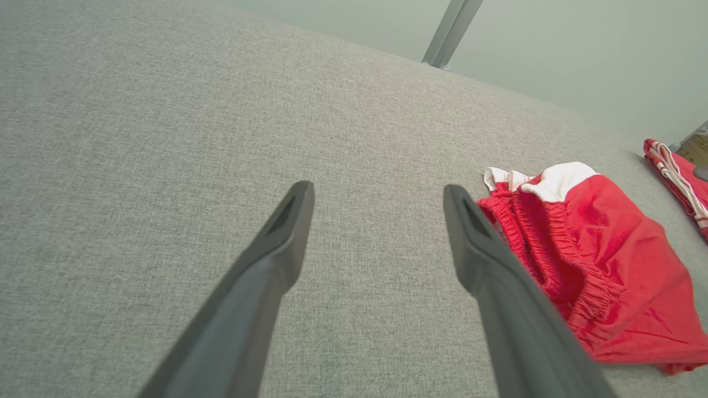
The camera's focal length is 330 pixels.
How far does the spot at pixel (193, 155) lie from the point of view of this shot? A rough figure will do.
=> The z-distance from the camera to the spot at pixel (193, 155) is 21 centimeters.
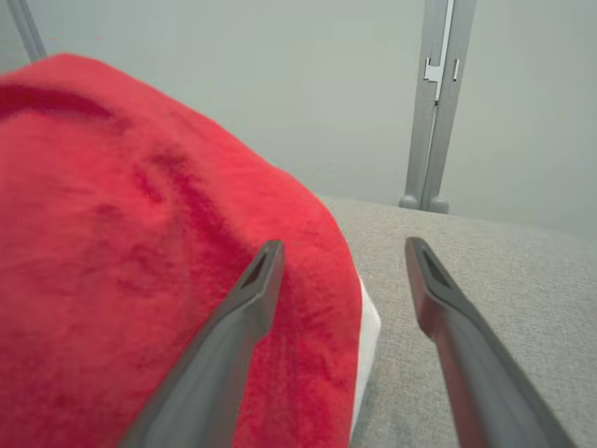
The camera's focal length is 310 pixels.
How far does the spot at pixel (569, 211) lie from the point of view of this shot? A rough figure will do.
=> The z-distance from the camera to the spot at pixel (569, 211) is 50 centimeters.
